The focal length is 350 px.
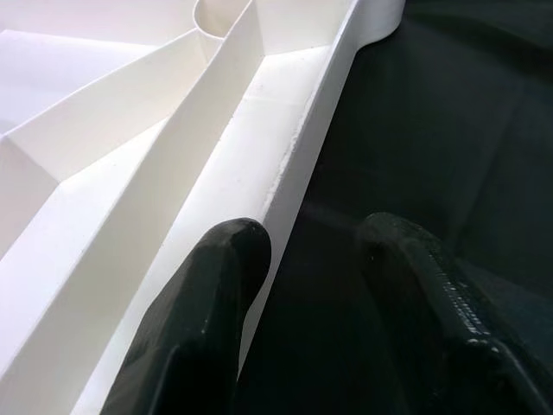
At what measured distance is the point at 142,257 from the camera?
0.148 m

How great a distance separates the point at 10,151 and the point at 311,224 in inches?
5.93

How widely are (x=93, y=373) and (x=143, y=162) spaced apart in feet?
0.266

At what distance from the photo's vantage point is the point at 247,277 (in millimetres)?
83

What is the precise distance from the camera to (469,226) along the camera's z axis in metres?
0.147

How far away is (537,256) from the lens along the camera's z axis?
0.137 metres

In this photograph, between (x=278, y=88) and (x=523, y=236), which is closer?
(x=523, y=236)

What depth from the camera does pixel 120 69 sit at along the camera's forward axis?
0.187 meters

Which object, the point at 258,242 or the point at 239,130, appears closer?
the point at 258,242

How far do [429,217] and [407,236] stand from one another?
0.279 feet

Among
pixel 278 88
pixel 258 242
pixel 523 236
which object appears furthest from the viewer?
pixel 278 88

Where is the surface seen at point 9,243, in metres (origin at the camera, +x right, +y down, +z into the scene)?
(-0.131, 0.018, 0.171)

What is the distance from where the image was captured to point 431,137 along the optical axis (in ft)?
0.572

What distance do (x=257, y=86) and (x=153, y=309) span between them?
6.57 inches

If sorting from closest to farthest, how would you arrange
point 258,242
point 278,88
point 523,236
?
point 258,242
point 523,236
point 278,88

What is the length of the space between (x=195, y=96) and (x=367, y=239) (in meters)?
0.117

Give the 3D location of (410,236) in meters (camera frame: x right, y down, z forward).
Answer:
(0.028, 0.006, 0.074)

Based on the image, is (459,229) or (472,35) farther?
(472,35)

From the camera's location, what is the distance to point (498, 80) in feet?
0.622

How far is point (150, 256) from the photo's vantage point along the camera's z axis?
15.2 centimetres

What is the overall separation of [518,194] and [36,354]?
0.191 meters

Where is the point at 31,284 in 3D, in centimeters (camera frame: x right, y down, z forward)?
(-11.0, 3.5, 15.5)

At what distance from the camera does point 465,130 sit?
175 mm
